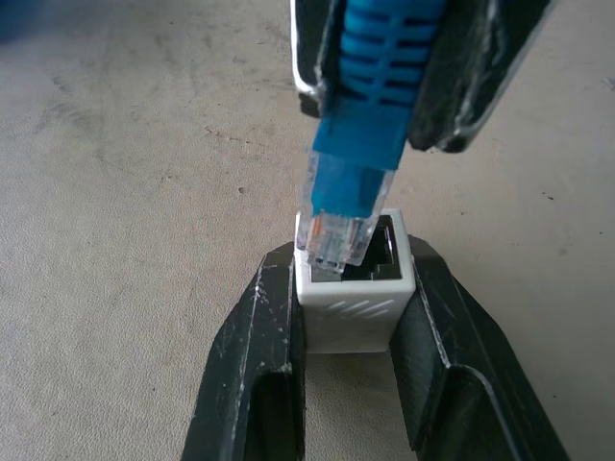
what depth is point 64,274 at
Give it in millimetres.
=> Close to 97 mm.
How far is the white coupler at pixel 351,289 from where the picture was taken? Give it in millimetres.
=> I'd estimate 70 mm.
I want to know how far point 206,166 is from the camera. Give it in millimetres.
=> Around 121 mm.
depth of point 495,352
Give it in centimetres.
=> Close to 6.2 cm.
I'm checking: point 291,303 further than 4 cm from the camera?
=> Yes.
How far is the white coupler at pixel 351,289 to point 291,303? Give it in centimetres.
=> 1.2 cm or so.
